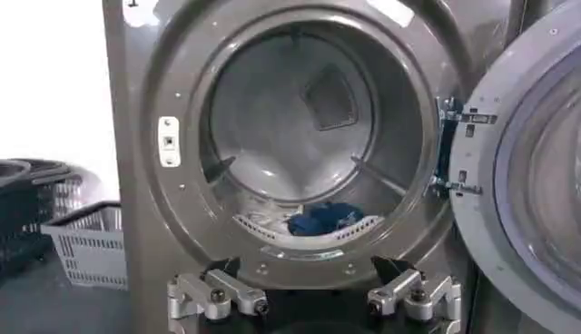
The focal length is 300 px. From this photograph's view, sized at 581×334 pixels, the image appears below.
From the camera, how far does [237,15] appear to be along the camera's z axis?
0.201 meters

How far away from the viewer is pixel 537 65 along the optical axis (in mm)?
171
